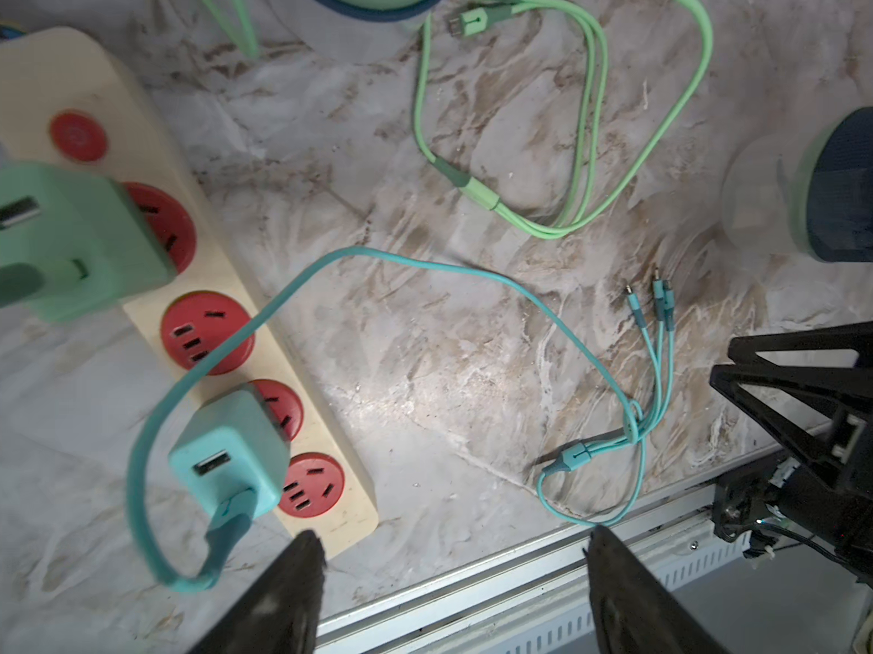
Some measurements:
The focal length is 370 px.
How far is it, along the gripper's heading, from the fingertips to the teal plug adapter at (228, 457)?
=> 4.4 cm
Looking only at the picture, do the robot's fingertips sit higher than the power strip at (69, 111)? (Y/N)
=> N
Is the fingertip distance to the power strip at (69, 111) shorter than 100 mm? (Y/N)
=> N
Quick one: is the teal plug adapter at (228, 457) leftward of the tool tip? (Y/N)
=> Y
